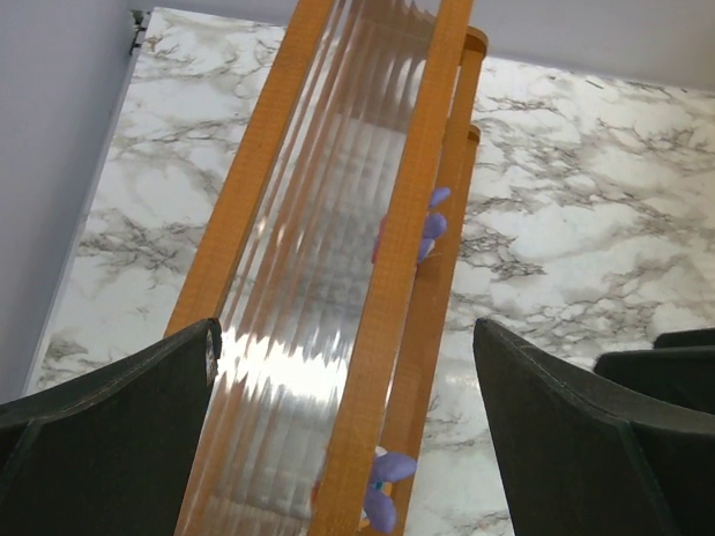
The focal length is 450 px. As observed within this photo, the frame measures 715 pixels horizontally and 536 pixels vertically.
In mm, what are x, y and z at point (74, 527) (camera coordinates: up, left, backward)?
(-45, 49, -77)

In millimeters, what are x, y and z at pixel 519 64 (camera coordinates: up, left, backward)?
(301, -239, -662)

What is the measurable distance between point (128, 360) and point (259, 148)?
162 mm

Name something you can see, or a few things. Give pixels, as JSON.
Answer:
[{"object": "purple toy", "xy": [430, 226]}]

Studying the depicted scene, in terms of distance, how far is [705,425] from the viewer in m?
0.06

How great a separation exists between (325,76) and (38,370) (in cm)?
42.9

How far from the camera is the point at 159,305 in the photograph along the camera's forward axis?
49.9 cm

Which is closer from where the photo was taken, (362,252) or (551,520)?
(551,520)

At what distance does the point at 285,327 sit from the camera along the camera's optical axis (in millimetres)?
223

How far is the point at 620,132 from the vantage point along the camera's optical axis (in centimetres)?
64.0

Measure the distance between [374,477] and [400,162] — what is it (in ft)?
0.55

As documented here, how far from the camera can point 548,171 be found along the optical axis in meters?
0.60

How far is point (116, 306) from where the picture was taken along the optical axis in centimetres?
49.4

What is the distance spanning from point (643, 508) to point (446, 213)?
346 millimetres

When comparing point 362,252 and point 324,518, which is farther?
point 362,252

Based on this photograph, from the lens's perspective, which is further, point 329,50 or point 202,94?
point 202,94

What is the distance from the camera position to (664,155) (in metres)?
0.63

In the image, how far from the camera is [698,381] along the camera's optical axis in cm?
19.1
